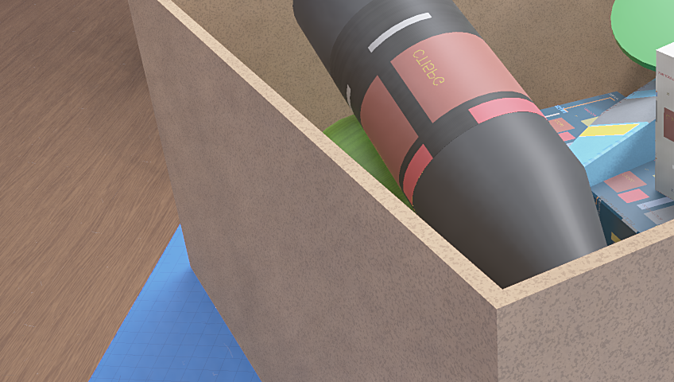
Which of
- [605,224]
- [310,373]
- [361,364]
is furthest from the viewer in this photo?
[605,224]

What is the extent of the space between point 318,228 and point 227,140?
8.1 centimetres

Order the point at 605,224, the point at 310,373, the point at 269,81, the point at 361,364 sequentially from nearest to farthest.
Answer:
1. the point at 361,364
2. the point at 310,373
3. the point at 605,224
4. the point at 269,81

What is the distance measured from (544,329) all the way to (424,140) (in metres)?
0.15

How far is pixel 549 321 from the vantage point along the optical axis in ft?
0.58

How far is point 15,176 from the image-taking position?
8.363 feet

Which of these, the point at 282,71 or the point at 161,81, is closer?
the point at 161,81

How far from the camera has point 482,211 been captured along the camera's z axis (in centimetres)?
30.0

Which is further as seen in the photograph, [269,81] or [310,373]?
[269,81]

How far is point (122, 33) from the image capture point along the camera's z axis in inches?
138.27

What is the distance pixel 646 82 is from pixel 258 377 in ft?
1.10

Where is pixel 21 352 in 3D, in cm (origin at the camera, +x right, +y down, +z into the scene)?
(-65.7, 33.7, 185.4)

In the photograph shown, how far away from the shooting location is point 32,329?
192.0 centimetres

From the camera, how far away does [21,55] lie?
11.210 feet

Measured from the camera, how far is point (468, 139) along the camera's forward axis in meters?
0.31

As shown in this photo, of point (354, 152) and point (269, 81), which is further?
point (269, 81)

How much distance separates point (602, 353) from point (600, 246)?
0.11m

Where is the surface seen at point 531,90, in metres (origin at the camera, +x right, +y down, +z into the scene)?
(0.119, -0.061, 0.543)

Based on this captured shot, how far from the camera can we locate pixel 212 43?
0.31m

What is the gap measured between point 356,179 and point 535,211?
0.10 metres

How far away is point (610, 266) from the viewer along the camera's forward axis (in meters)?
0.18

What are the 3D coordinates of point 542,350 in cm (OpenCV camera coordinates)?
(4.2, 3.2, 18.0)

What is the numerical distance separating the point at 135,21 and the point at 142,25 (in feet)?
0.05
